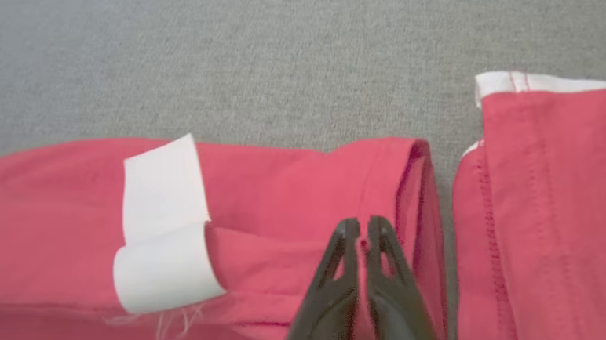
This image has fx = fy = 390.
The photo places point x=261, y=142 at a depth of 18.6 cm.
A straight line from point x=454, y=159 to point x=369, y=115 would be 4.4 cm long.
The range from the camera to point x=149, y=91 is 22.6 cm.
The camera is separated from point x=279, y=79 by 20.5 cm.
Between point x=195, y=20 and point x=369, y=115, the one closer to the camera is point x=369, y=115.
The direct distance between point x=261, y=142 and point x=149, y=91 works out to 8.0 cm.
